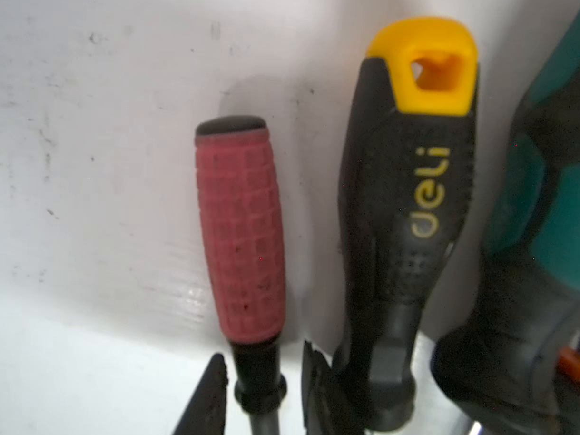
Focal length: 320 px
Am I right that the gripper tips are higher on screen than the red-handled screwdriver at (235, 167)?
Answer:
no
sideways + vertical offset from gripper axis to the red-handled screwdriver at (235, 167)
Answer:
left: 7 millimeters, up: 58 millimeters
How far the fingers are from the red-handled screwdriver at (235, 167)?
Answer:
58 millimeters
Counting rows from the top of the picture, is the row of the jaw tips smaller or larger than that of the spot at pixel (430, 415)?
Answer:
smaller
